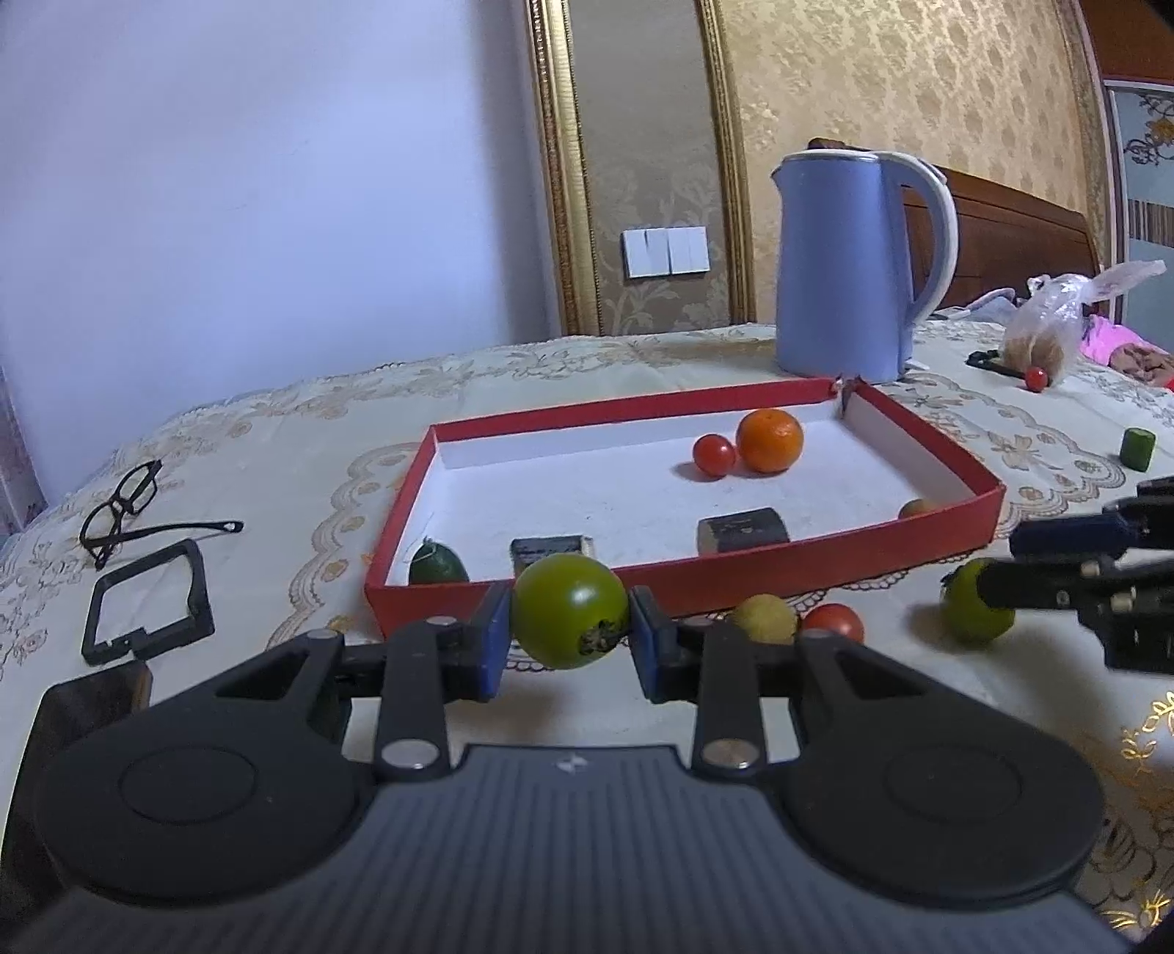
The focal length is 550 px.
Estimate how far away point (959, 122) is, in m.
1.106
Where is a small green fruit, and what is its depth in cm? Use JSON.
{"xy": [437, 567], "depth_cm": 22.2}
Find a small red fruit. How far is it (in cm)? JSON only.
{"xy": [1037, 379], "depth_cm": 41.8}
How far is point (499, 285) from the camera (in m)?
0.992
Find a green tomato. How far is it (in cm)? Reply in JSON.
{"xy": [569, 621], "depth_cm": 13.3}
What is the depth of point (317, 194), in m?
0.823
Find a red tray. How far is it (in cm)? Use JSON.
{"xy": [808, 573], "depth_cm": 21.6}
